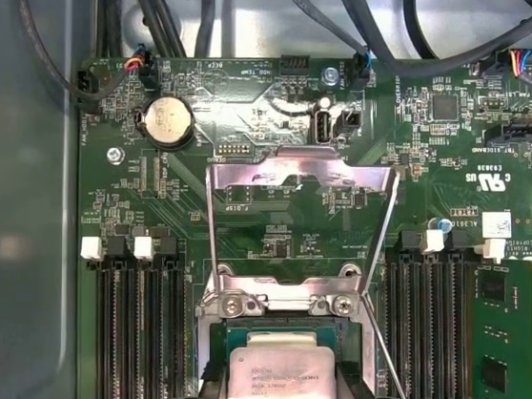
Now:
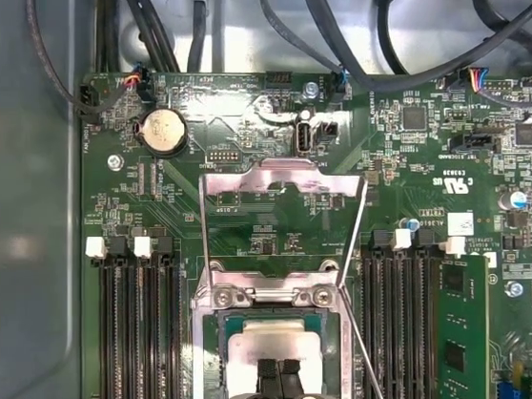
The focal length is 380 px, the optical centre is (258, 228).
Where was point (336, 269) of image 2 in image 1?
[358, 274]
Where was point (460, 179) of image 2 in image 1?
[497, 175]
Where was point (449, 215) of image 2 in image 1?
[484, 215]
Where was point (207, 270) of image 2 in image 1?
[214, 274]
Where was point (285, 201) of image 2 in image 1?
[301, 199]
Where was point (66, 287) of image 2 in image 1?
[60, 292]
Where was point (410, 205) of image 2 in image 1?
[440, 204]
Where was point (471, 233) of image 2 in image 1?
[508, 235]
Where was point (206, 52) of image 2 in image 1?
[215, 36]
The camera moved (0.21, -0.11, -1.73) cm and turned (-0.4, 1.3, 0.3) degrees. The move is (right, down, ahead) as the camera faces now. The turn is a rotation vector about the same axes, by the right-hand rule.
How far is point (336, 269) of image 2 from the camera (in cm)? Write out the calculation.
In image 1: (358, 274)
Lens distortion: small
Without the rotation = (358, 274) rotated by (0.4, -1.3, -0.3) degrees = (349, 271)
Shift in x = 349 − 336 = 13 px
Pixels from centre = 349 − 258 = 91 px
Depth = (focal length × move right − pixels from centre × move ahead) / shift = (380 × 0.21 − 91 × (-1.73)) / 13 = (79.8 − (-157.43)) / 13 = 237.23 / 13 = 18.2 cm
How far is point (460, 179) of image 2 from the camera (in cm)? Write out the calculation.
In image 1: (497, 175)
Lens distortion: small
Without the rotation = (497, 175) rotated by (0.4, -1.3, -0.3) degrees = (485, 172)
Shift in x = 485 − 460 = 25 px
Pixels from centre = 485 − 258 = 227 px
Depth = (focal length × move right − pixels from centre × move ahead) / shift = (380 × 0.21 − 227 × (-1.73)) / 25 = (79.8 − (-392.71)) / 25 = 472.51 / 25 = 18.9 cm
